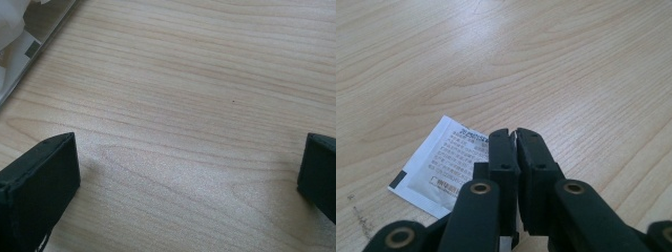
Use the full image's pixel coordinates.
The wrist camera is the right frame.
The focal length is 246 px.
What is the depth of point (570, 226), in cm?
5.9
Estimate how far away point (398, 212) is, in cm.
11.7
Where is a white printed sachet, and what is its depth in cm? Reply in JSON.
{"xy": [440, 164], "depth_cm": 12.7}
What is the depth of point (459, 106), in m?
0.148
